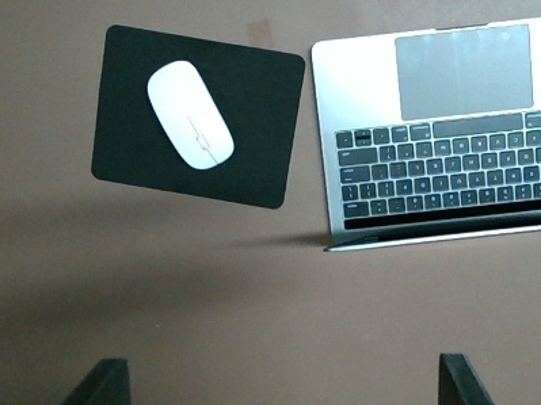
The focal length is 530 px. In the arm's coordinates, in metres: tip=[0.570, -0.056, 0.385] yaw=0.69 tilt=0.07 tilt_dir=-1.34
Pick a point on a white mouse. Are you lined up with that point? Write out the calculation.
White mouse: pixel (182, 102)
Where the gripper would land: (321, 173)
Error right in the image ≈ -0.137 m
Error up in the image ≈ 0.076 m
Image right, in the arm's axes = (cos(yaw), sin(yaw)) = (cos(0.69), sin(0.69)) = (0.771, 0.637)
Image up, in the arm's axes = (-sin(yaw), cos(yaw)) = (-0.637, 0.771)
Move = error right × image right + error up × image up = -0.137 × (0.771, 0.637) + 0.076 × (-0.637, 0.771) = (-0.154, -0.029) m
New position = tip + move = (0.570, -0.056) + (-0.154, -0.029) = (0.416, -0.085) m
Distance to move = √((-0.154)² + (-0.029)²) = 0.157 m
Lined up (within 0.02 m)? 0.157 ≥ 0.02, so no
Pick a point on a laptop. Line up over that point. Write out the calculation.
Laptop: pixel (471, 130)
Where the gripper would land: (321, 173)
Error right in the image ≈ 0.154 m
Error up in the image ≈ 0.043 m
Image right, in the arm's axes = (cos(yaw), sin(yaw)) = (cos(0.69), sin(0.69)) = (0.771, 0.637)
Image up, in the arm's axes = (-sin(yaw), cos(yaw)) = (-0.637, 0.771)
Move = error right × image right + error up × image up = 0.154 × (0.771, 0.637) + 0.043 × (-0.637, 0.771) = (0.091, 0.131) m
New position = tip + move = (0.570, -0.056) + (0.091, 0.131) = (0.661, 0.075) m
Distance to move = √(0.091² + 0.131²) = 0.160 m
Already lined up (within 0.02 m)? 0.160 ≥ 0.02, so no
